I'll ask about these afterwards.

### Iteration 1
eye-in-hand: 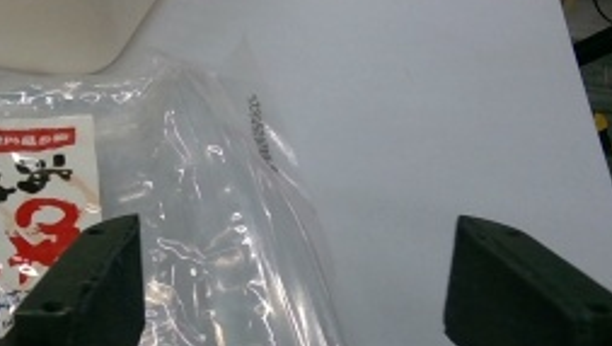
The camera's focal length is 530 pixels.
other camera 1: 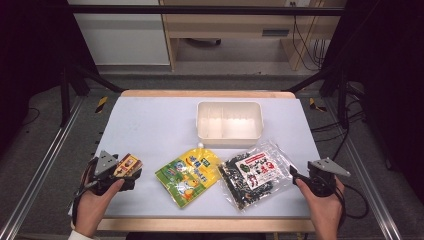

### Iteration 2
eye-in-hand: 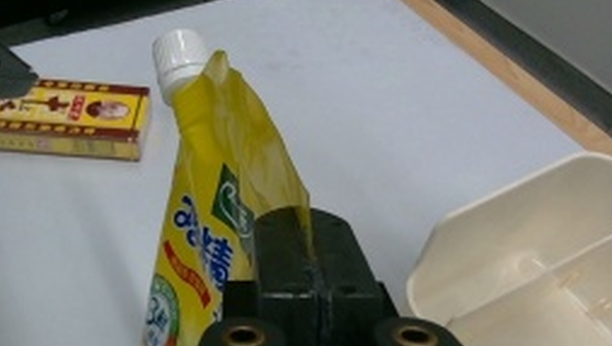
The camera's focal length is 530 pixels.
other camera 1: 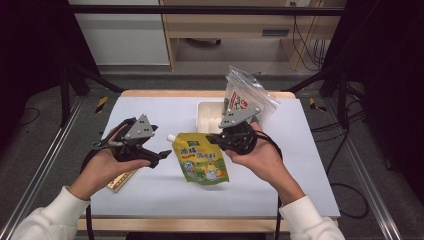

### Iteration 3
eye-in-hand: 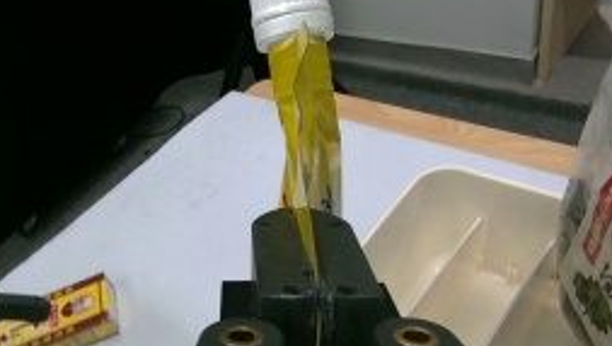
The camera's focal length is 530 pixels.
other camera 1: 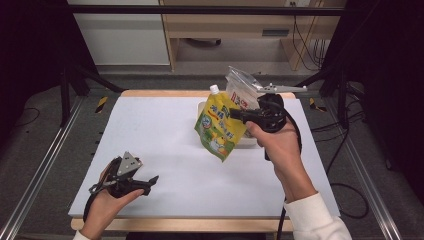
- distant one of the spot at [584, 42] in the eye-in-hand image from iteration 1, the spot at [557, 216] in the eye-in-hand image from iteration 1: the spot at [584, 42] in the eye-in-hand image from iteration 1
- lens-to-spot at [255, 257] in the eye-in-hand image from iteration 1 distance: 18.1 cm
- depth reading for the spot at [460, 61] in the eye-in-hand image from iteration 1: 27.0 cm
